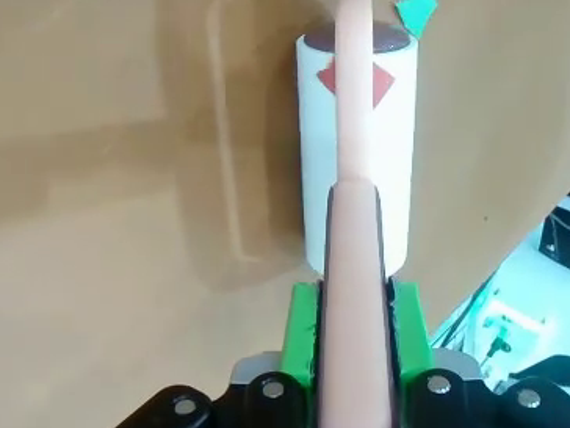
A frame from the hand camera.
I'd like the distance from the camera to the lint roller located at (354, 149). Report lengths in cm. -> 17.5 centimeters
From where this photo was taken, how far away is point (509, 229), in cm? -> 47.3 centimeters
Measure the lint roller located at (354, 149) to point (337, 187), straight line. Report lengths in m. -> 0.013 meters
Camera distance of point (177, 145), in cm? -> 19.8 centimeters
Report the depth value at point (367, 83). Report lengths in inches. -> 6.7 inches
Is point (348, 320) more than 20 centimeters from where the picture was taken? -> No
